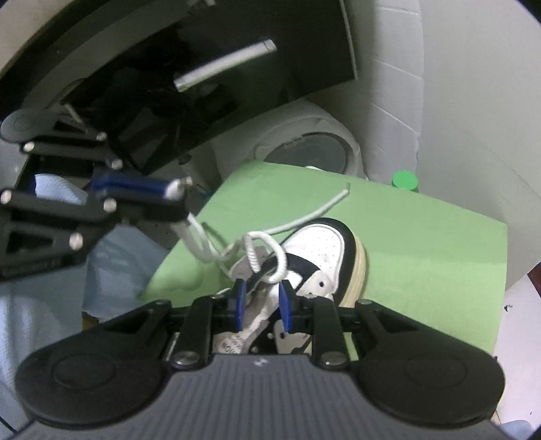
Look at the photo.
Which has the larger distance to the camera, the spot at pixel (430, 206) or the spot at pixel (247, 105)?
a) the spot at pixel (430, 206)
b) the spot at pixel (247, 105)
b
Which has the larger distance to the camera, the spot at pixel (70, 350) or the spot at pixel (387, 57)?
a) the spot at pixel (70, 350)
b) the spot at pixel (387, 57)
b
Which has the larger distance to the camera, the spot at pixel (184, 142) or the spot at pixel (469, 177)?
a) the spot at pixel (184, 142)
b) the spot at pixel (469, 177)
a
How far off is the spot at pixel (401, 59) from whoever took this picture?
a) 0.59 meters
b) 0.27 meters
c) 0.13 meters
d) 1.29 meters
b
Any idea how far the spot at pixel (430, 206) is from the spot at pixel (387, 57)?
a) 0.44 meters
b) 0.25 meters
b
